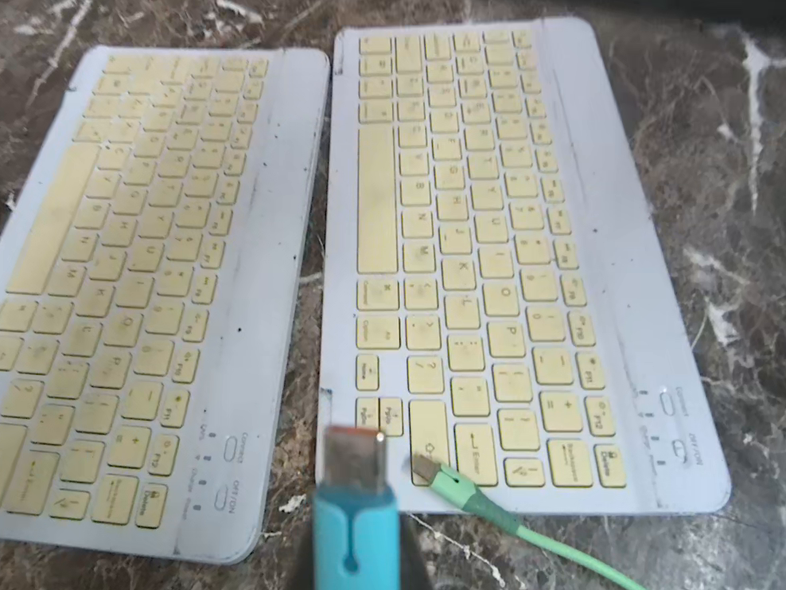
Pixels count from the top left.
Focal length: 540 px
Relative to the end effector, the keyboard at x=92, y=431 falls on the left.
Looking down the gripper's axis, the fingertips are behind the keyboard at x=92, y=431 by 3.7 inches.
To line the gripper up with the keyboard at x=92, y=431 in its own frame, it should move 4.1 inches left and 2.8 inches down.
